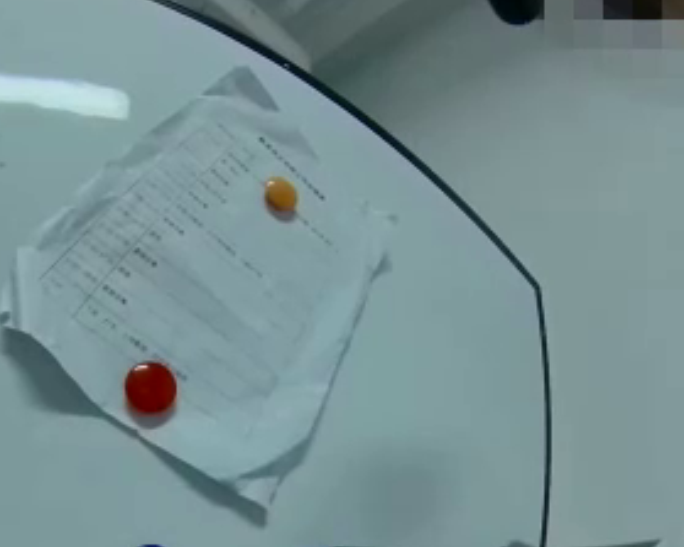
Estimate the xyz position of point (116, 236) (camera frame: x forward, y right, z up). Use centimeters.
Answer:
(20.2, -13.1, 3.0)

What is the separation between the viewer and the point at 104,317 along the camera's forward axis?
17.7 cm

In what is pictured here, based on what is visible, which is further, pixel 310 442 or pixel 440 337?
pixel 440 337

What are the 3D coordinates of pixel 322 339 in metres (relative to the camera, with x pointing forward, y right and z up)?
(0.276, -0.014, -0.048)

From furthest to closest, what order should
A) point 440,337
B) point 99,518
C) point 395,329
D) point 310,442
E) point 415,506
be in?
point 440,337 > point 395,329 > point 415,506 > point 310,442 > point 99,518

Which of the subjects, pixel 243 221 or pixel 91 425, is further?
pixel 243 221

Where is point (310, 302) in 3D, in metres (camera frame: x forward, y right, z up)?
(0.285, -0.023, -0.022)

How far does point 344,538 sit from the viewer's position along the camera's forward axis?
8.74 inches

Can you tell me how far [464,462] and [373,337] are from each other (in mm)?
173

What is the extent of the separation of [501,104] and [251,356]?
1.416 meters

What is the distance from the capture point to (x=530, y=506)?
1.447 feet

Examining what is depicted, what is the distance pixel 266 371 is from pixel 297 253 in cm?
10.3

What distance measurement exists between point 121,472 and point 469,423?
0.353 m

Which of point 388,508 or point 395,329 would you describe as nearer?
point 388,508

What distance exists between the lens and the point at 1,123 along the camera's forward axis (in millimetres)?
183

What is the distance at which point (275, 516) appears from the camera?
19.5 cm

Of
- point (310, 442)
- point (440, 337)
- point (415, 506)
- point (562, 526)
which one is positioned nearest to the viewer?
point (310, 442)

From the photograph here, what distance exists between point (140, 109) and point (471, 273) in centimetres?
41.4

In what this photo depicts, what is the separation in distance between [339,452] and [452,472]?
0.511 feet

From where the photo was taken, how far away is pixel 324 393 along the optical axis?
0.251 m

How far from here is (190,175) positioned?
0.260 m

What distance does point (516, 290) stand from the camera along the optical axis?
608 millimetres

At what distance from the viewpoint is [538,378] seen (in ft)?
1.867
